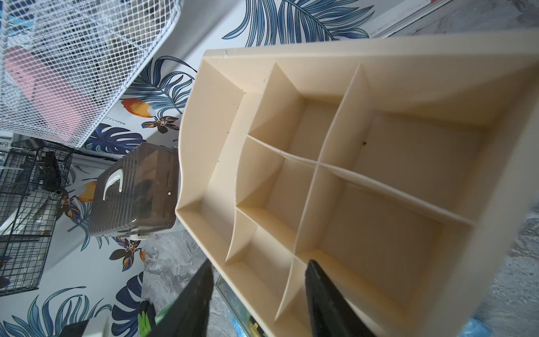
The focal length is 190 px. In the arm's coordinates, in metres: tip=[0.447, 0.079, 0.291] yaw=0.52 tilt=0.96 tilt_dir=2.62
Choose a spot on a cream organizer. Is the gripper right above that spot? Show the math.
Cream organizer: pixel (429, 160)
Going straight down, the gripper lands at: (286, 266)
Gap right in the image ≈ 0.079 m
Gap up in the image ≈ 0.053 m
Image right, in the arm's axes = (cos(yaw), sin(yaw)) = (cos(0.52), sin(0.52)) = (0.868, 0.497)
Image up, in the arm's axes = (-sin(yaw), cos(yaw)) = (-0.497, 0.868)
Move = gap right × image right + gap up × image up = 0.079 × (0.868, 0.497) + 0.053 × (-0.497, 0.868) = (0.042, 0.085) m
New position = tip + move = (0.447, 0.079) + (0.042, 0.085) = (0.489, 0.164) m
Length of the move = √(0.042² + 0.085²) = 0.095 m
Lined up (within 0.02 m)? 0.095 ≥ 0.02, so no
